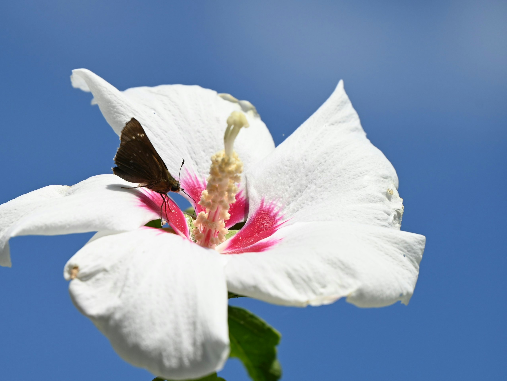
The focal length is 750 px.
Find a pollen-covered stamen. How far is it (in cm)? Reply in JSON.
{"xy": [221, 188], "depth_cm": 18.5}
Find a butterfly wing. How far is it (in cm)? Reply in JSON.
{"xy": [140, 159], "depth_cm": 17.3}
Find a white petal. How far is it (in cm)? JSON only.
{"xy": [180, 120], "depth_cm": 20.8}
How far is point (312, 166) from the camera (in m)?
0.199
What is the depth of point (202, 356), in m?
0.133
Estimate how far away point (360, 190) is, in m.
0.186
